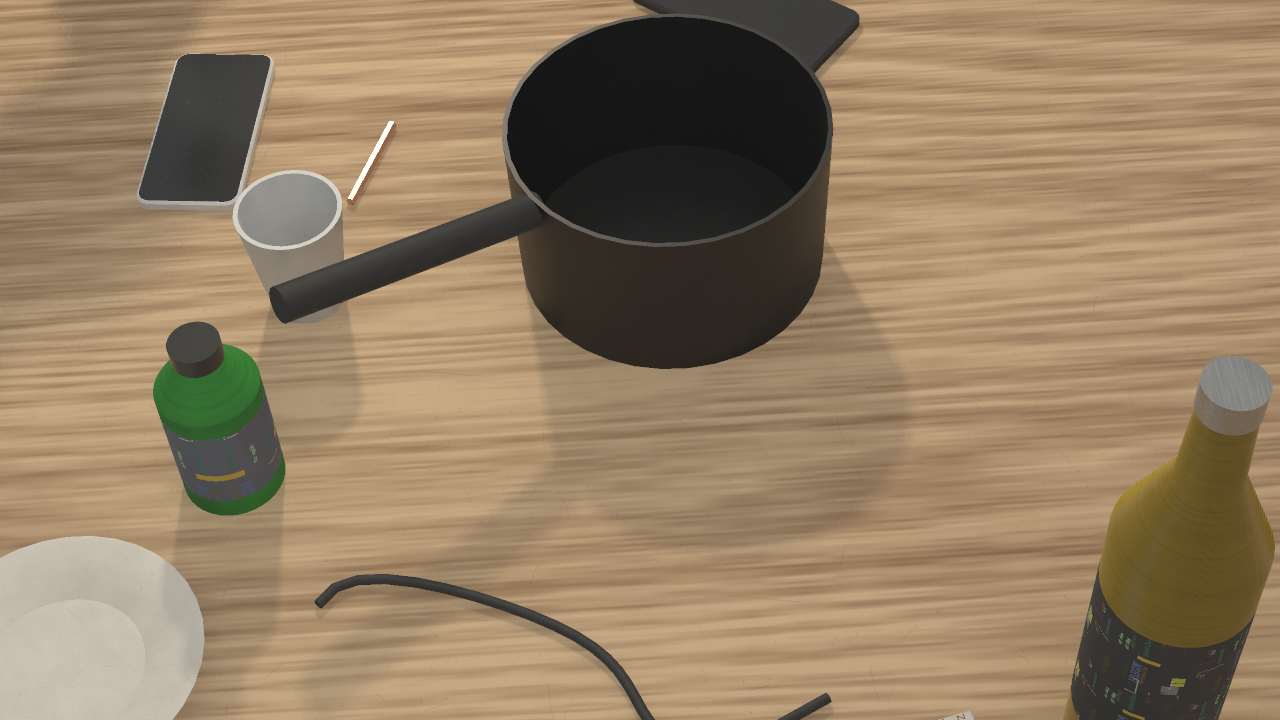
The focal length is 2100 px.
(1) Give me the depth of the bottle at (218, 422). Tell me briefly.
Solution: Relative to the camera, the bottle at (218, 422) sits at a depth of 1.17 m.
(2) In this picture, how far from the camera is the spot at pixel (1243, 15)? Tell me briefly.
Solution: The estimated depth of the spot at pixel (1243, 15) from the camera is 1.48 m.
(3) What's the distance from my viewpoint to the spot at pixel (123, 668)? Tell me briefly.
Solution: Looking through the camera, the spot at pixel (123, 668) is about 1.17 m away.
